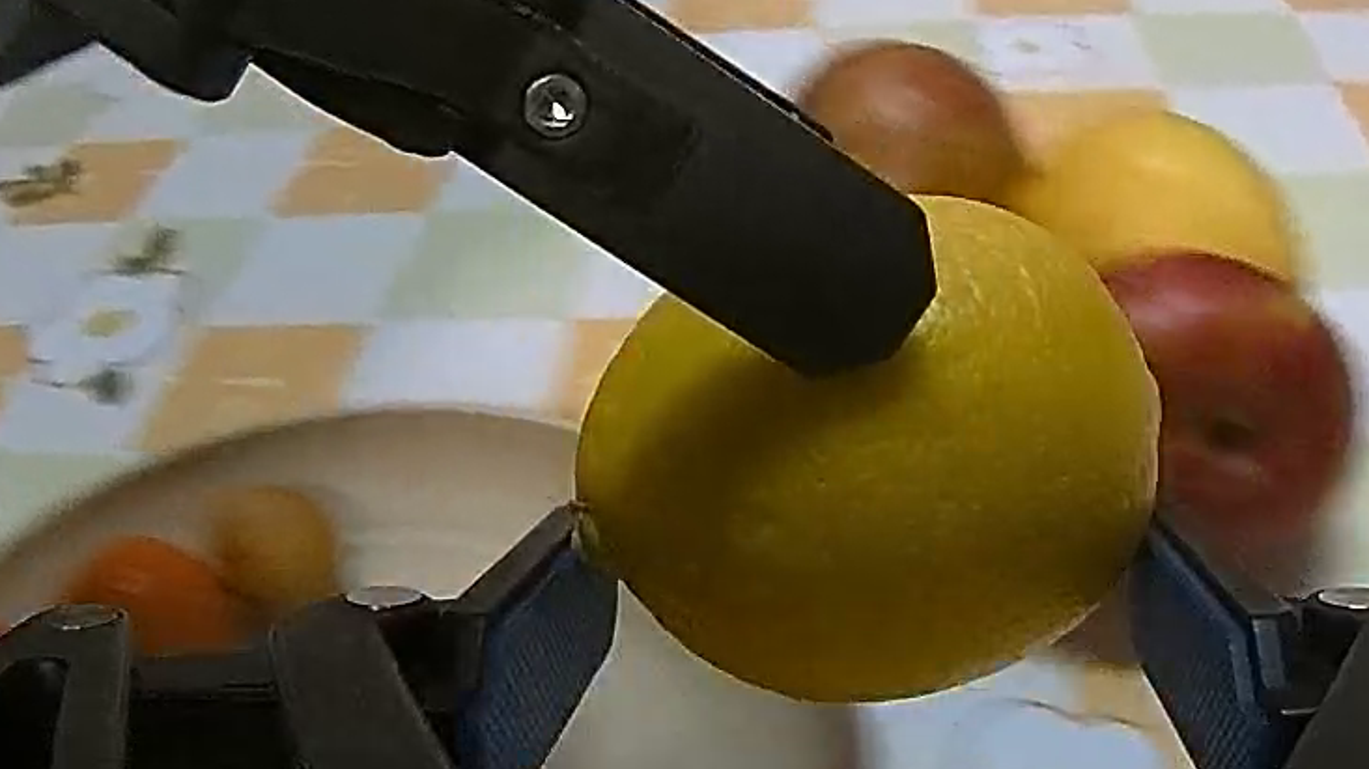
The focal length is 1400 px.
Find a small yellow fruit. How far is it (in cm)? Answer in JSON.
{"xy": [889, 529], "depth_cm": 12.1}
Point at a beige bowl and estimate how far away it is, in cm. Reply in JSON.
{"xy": [423, 495], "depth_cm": 27.0}
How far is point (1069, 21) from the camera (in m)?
0.470
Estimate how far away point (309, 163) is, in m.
0.430
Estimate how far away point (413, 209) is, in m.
0.398
